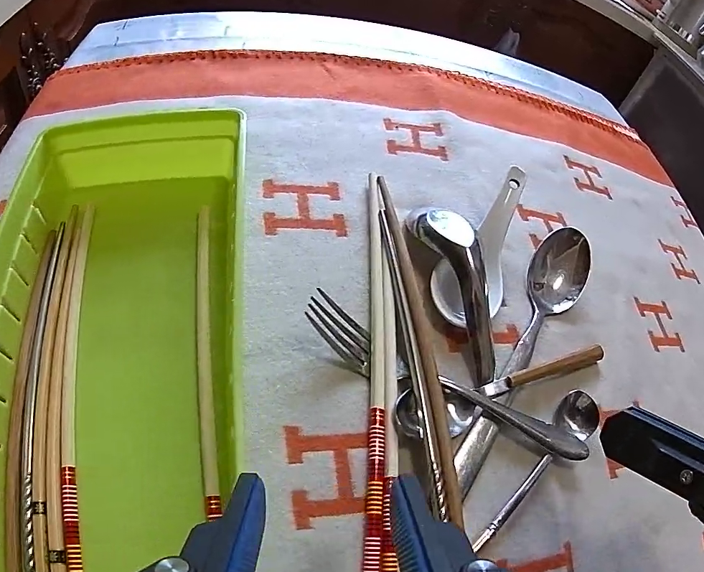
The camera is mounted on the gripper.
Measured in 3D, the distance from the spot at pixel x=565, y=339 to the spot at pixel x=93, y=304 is 0.260 m.
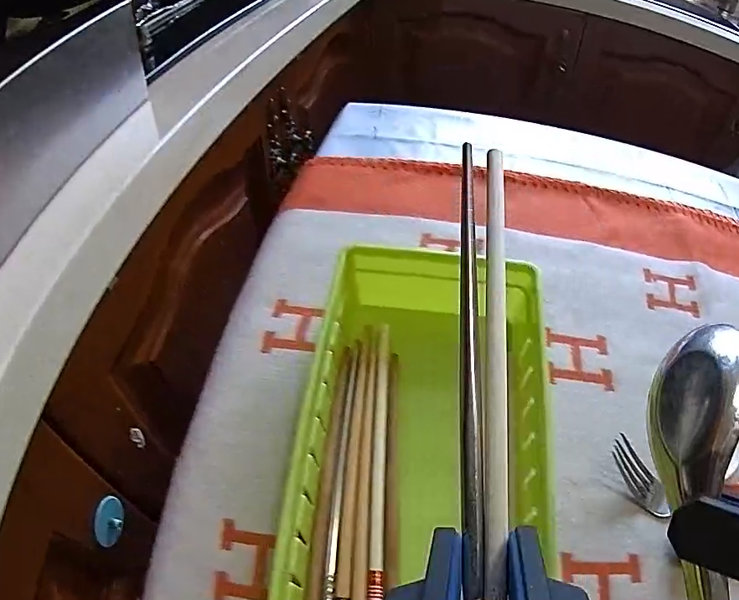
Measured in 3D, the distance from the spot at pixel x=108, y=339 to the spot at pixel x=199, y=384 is 0.155 m.
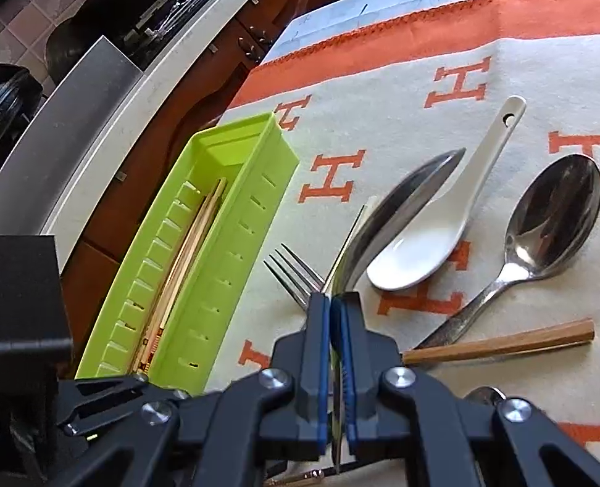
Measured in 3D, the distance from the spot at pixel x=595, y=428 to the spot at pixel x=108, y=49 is 0.611 m.
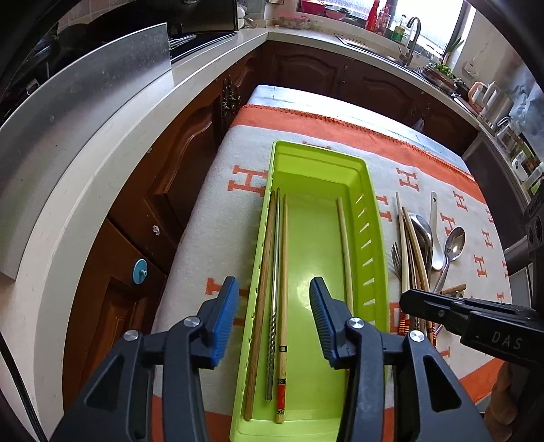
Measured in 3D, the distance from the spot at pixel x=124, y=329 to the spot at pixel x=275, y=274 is 0.228 m.
